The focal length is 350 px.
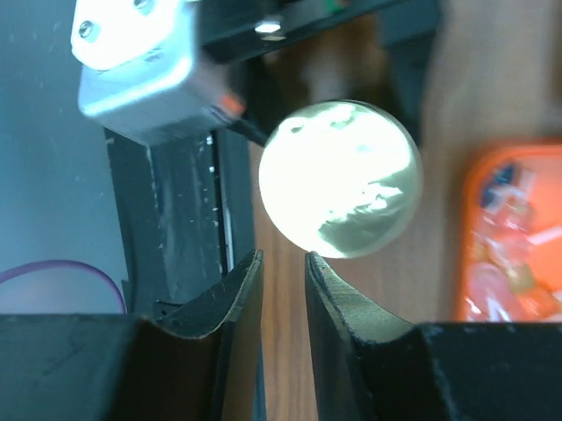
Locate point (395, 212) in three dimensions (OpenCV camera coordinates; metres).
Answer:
(0.057, 0.001, 0.176)

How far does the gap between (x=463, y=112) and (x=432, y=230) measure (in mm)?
78

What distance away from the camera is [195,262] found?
0.326 m

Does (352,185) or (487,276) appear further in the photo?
(487,276)

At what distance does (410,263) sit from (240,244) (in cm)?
14.3

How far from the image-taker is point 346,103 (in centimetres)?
17.1

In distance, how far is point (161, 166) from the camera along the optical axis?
12.20 inches

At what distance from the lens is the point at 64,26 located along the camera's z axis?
309 mm

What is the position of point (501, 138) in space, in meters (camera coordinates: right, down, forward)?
(0.131, -0.043, 0.206)

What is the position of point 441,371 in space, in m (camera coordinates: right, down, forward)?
(0.014, 0.014, 0.030)

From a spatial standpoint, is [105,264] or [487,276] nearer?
[487,276]

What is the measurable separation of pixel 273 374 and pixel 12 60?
396 mm

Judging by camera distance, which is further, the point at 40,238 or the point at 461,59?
the point at 40,238

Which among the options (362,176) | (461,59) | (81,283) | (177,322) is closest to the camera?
(177,322)

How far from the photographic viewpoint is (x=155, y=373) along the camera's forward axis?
4.2 centimetres

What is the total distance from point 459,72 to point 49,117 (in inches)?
14.21

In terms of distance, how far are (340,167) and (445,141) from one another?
86mm

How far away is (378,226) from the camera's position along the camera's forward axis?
17.9 centimetres

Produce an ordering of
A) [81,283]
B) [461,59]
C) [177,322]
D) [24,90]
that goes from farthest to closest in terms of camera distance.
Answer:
[81,283], [24,90], [461,59], [177,322]

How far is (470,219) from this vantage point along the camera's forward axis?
21.5 cm

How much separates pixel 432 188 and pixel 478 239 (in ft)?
0.139

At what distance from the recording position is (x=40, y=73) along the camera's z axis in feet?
1.099

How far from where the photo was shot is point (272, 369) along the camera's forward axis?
0.331m
